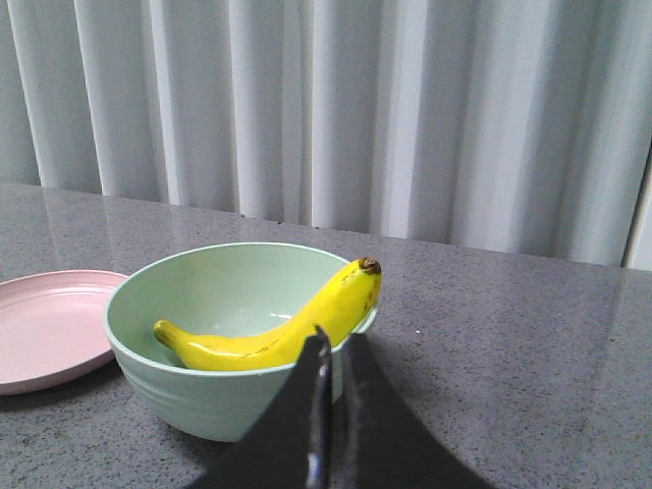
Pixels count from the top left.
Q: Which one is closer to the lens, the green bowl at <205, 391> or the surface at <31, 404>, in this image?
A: The green bowl at <205, 391>.
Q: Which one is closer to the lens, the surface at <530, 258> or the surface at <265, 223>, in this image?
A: The surface at <530, 258>.
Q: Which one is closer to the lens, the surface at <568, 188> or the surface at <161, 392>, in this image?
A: The surface at <161, 392>.
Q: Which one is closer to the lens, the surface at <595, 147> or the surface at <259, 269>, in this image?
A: The surface at <259, 269>.
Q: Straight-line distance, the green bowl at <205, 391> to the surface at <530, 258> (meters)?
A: Around 0.535 m.
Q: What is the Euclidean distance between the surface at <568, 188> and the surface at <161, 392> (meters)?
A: Around 0.596 m.
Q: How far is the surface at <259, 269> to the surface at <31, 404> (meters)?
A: Around 0.210 m.
